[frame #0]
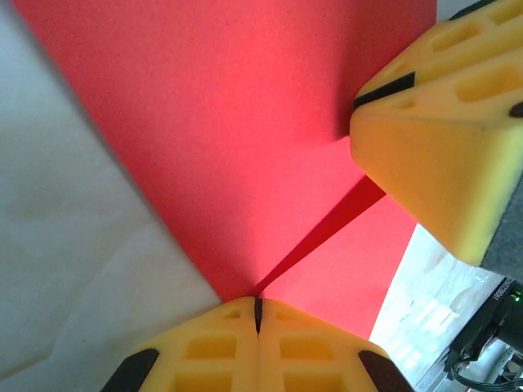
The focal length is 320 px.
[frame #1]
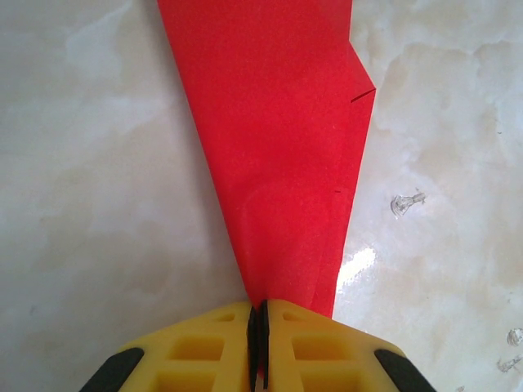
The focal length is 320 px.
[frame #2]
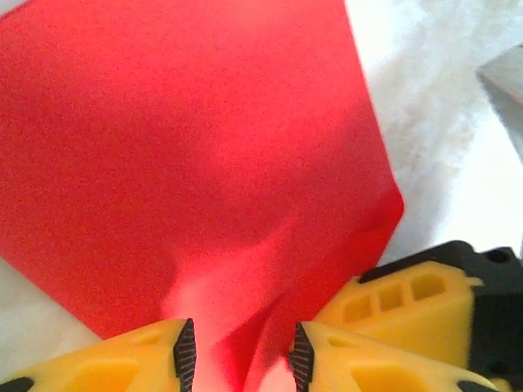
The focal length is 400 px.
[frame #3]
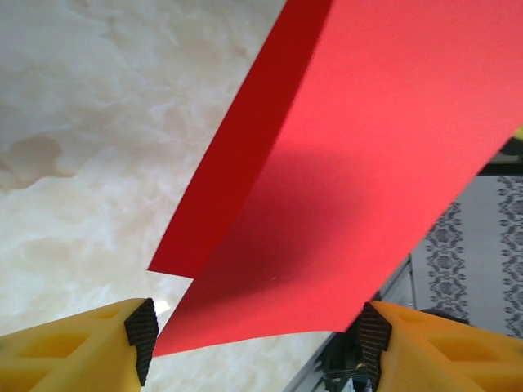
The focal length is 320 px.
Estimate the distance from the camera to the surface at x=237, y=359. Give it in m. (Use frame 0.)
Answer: 0.060 m
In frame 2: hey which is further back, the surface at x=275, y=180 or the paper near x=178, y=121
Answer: the surface at x=275, y=180
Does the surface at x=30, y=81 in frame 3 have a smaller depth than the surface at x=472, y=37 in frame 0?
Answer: nope
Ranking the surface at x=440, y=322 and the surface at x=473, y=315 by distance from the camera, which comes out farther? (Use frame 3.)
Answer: the surface at x=473, y=315
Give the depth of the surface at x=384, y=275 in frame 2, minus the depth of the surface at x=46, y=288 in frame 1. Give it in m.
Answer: 0.059 m
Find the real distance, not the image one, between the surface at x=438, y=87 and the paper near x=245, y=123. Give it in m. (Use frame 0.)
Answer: 0.042 m
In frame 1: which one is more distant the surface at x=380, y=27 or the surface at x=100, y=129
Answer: the surface at x=380, y=27
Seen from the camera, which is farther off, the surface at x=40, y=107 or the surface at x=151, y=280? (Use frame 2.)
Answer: the surface at x=151, y=280
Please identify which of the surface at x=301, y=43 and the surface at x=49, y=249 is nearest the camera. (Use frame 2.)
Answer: the surface at x=49, y=249
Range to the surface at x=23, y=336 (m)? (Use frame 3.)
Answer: 0.068 m
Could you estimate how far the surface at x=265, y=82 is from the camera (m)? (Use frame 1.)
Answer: 0.092 m
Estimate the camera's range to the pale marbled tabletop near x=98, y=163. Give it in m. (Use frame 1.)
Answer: 0.083 m
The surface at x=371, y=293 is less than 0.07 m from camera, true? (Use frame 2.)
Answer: nope
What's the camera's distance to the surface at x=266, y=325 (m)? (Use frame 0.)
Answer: 0.073 m
